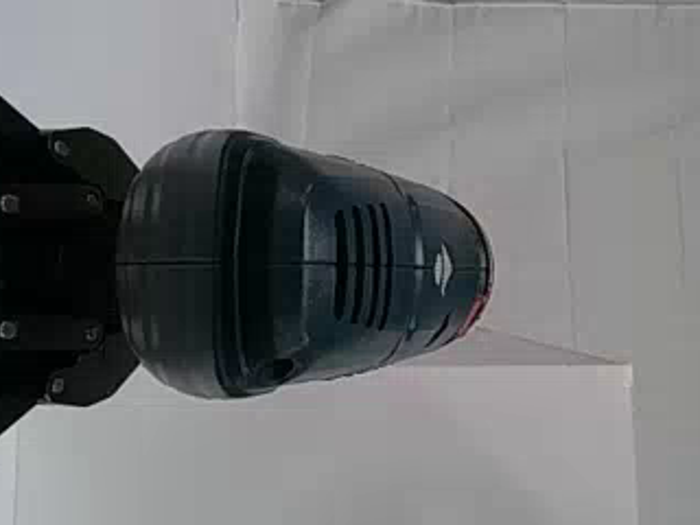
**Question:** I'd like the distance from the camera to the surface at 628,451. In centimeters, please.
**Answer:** ~30.2 cm

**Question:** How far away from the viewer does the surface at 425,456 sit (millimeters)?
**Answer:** ~303 mm

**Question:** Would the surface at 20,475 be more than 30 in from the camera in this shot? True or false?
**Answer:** false

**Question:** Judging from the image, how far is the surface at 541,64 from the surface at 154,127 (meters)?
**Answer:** ~0.760 m

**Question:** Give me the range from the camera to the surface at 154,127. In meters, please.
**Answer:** ~0.860 m

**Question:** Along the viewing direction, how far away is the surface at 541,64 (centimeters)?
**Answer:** ~94.1 cm

